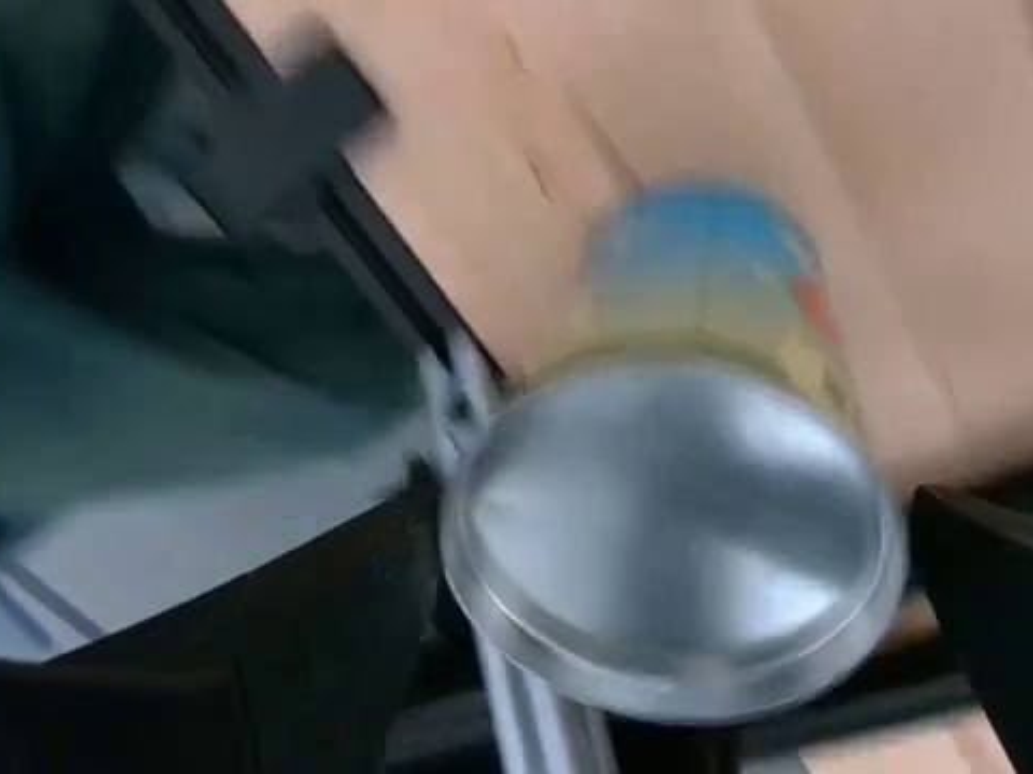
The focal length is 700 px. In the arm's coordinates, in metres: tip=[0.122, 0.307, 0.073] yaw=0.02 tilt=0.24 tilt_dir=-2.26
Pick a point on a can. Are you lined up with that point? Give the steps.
Can: pixel (678, 536)
Spot straight below the gripper: (688, 511)
Gap right in the image ~ -0.001 m
Gap up in the image ~ 0.009 m, ignoring height (the point only appears below the landing spot because of the viewpoint)
Image right, in the arm's axes = (cos(yaw), sin(yaw)) = (cos(0.02), sin(0.02)) = (1.000, 0.020)
Image up, in the arm's axes = (-sin(yaw), cos(yaw)) = (-0.020, 1.000)
Move = gap right * image right + gap up * image up = -0.001 * (1.000, 0.020) + 0.009 * (-0.020, 1.000) = (-0.001, 0.009) m
Goal = tip + move = (0.122, 0.307) + (-0.001, 0.009) = (0.121, 0.316) m
Distance to move = sqrt((-0.001)**2 + 0.009**2) = 0.009 m
Lined up (within 0.02 m)? 0.009 < 0.02, so yes
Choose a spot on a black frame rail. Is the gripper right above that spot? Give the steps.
Black frame rail: pixel (384, 252)
Spot straight below the gripper: (688, 511)
Gap right in the image ~ -0.086 m
Gap up in the image ~ 0.011 m
Image right, in the arm's axes = (cos(yaw), sin(yaw)) = (cos(0.02), sin(0.02)) = (1.000, 0.020)
Image up, in the arm's axes = (-sin(yaw), cos(yaw)) = (-0.020, 1.000)
Move = gap right * image right + gap up * image up = -0.086 * (1.000, 0.020) + 0.011 * (-0.020, 1.000) = (-0.086, 0.009) m
Goal = tip + move = (0.122, 0.307) + (-0.086, 0.009) = (0.036, 0.316) m
Distance to move = sqrt((-0.086)**2 + 0.009**2) = 0.086 m
Lined up (within 0.02 m)? 0.086 >= 0.02, so no
